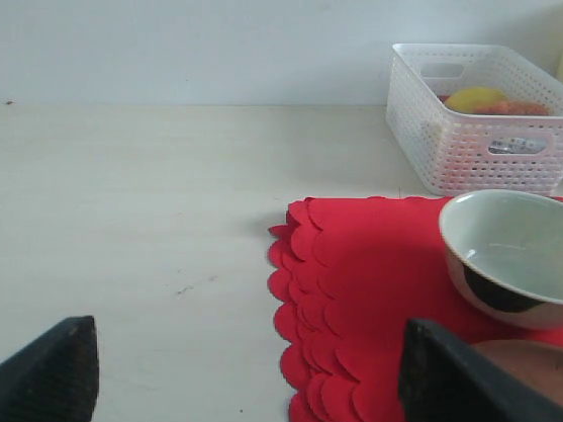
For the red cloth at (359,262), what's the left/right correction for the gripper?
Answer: Right 82 millimeters
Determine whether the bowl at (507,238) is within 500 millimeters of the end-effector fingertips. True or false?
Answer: True
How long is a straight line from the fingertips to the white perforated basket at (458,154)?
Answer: Roughly 378 millimeters
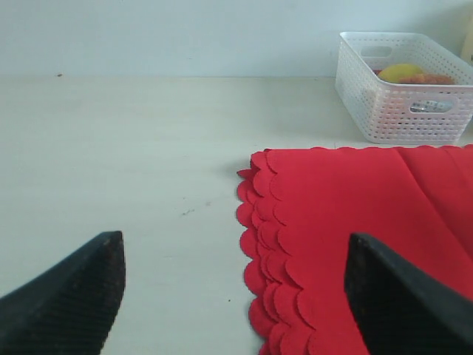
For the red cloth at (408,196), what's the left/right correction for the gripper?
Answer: Right 181 millimeters
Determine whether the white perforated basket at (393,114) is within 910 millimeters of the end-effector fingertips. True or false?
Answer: True
